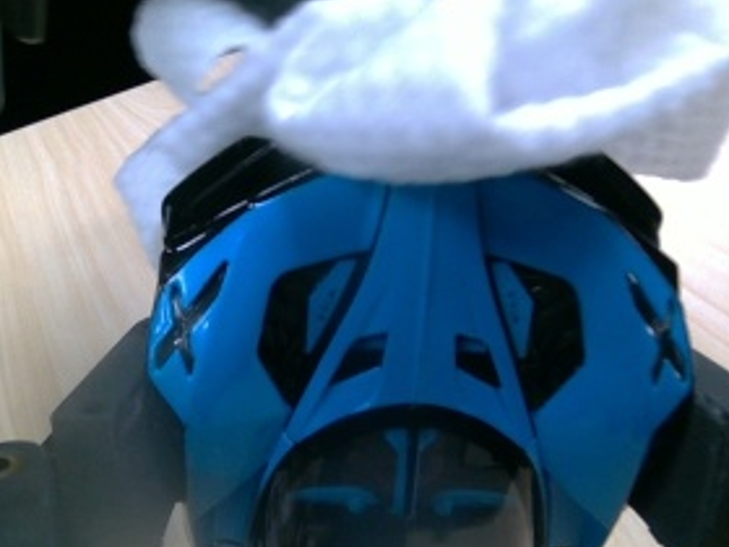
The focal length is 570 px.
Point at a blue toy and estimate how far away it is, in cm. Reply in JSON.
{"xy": [412, 373], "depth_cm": 6.5}
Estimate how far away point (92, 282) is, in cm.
31.1
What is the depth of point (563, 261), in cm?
6.4
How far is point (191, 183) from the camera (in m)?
0.07
